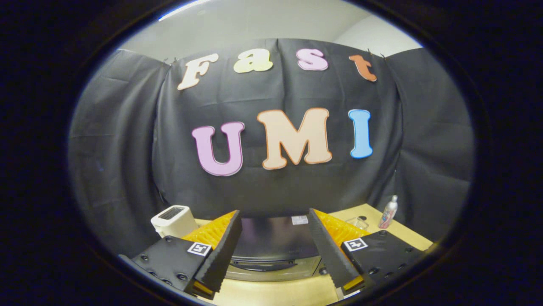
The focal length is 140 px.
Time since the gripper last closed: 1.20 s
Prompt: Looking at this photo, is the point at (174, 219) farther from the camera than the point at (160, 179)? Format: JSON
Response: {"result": false}

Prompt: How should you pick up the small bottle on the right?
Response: Close your fingers gently around the middle of its body and keep it upright as you lift.

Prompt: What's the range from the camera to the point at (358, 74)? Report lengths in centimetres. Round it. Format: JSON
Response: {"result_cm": 62}

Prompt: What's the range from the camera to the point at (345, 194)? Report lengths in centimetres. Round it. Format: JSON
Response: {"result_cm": 73}

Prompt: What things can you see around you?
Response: Colourful letters, a black curtain, a white container, a small bottle, a dark appliance and gripper fingers.

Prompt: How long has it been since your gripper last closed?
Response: It has been 1.20 s since my gripper last closed.

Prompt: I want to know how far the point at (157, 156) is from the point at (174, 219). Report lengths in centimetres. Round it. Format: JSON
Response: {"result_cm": 51}

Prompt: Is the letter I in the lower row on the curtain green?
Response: No, it's blue.

